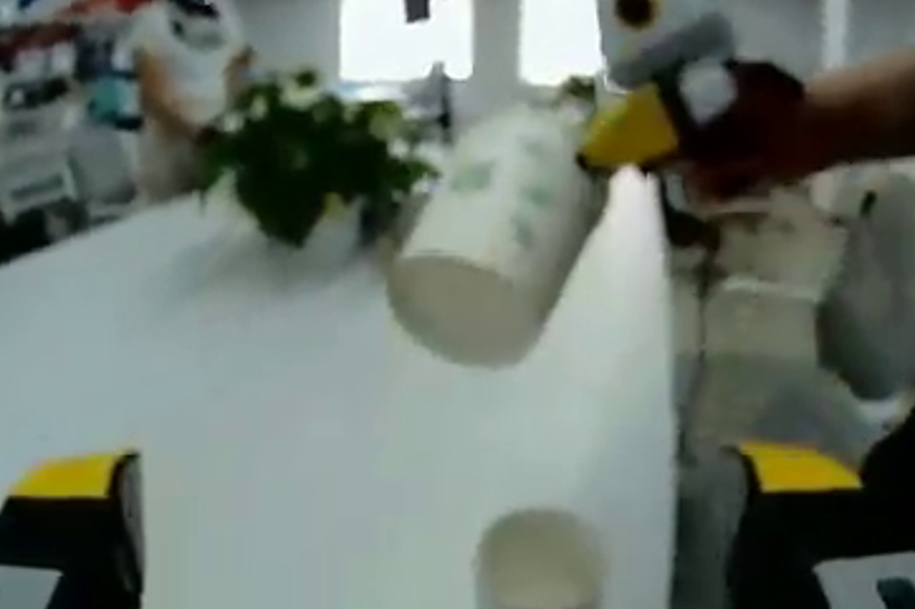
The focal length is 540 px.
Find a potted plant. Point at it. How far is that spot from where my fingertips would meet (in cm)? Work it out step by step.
Where the fingertips would meet: at (407, 434), depth: about 12.4 cm
Potted plant: at (304, 155), depth: about 76.5 cm
Forward = object depth - fingertip depth = 76.5 - 12.4 = 64.1 cm
Right of the fingertips: about -16.2 cm
Down from the fingertips: about -15.3 cm
Straight-line distance = sqrt(forward^2 + right^2 + down^2) = sqrt(64.1^2 + (-16.2)^2 + (-15.3)^2) = 67.9 cm
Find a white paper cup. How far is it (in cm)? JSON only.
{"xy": [542, 559], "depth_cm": 24.1}
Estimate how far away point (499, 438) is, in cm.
48.7
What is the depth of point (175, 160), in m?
1.47
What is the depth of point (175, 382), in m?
0.56
